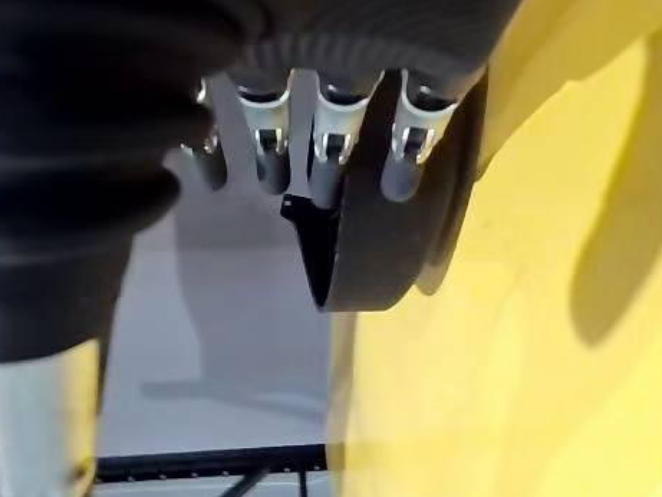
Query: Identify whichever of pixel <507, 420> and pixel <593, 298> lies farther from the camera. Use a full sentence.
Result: Of pixel <507, 420> and pixel <593, 298>, the one sitting further away is pixel <507, 420>.
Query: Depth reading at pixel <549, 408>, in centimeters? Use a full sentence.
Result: The distance between the camera and pixel <549, 408> comes out to 15.4 centimetres.
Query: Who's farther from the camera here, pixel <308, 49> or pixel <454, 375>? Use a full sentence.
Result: As for pixel <308, 49> and pixel <454, 375>, the farther away is pixel <454, 375>.
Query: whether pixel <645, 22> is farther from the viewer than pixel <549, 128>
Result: no
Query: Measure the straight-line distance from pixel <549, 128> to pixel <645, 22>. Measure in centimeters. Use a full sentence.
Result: Pixel <549, 128> and pixel <645, 22> are 3.9 centimetres apart.
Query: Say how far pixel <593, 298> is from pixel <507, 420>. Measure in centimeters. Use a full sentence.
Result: distance from pixel <593, 298> to pixel <507, 420> is roughly 6.9 centimetres
